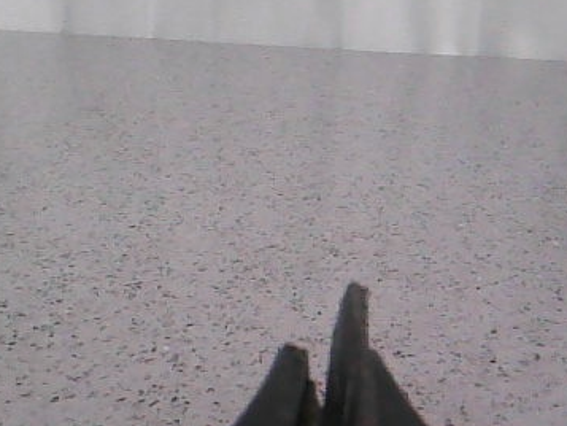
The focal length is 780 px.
Please tell me the depth of the point at (369, 391) as seen from the camera. A rough figure will do. Answer in a sentence.
Answer:
The camera sees the point at (369, 391) at a depth of 10 centimetres.
How far is the point at (32, 285) from where the picture was taken? A rough figure will do. Answer in a sentence.
Answer:
The depth at the point at (32, 285) is 31 centimetres.
I need to know: is the point at (416, 24) over 110 centimetres from the camera? Answer yes or no.
Answer:
No
Please tell me the depth of the point at (488, 32) as seen from the camera. A rough figure will do. Answer in a sentence.
Answer:
The point at (488, 32) appears at a camera distance of 72 centimetres.
The point at (415, 255) closer than 20 centimetres to the lens? Answer yes or no.
Answer:
No
